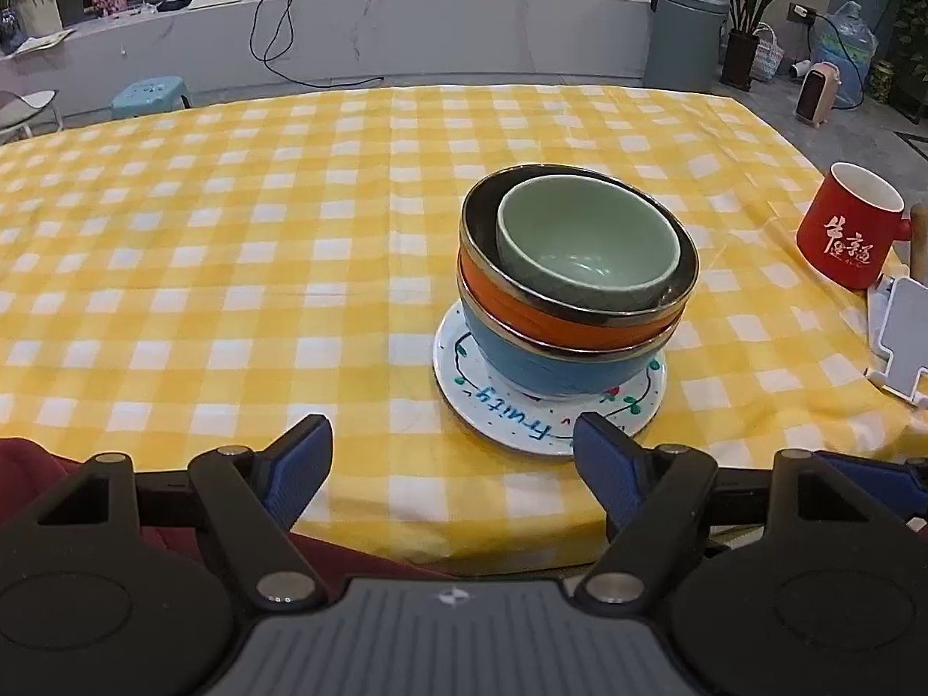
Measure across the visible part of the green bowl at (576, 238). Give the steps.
Real span: about 9.8 cm
Edge pixels: (497, 215), (674, 268)
Span in pixels = sqrt((674 - 497)^2 + (268 - 215)^2) = 185 px
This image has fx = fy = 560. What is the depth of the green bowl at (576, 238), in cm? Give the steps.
Distance = focal length * real span / span in pixels = 560 * 9.8 / 185 = 29.7 cm
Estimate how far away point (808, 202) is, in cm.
54.2
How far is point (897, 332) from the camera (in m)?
0.347
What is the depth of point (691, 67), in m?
1.650
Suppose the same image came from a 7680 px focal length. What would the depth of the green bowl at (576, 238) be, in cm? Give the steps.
Distance = focal length * real span / span in pixels = 7680 * 9.8 / 185 = 406.8 cm
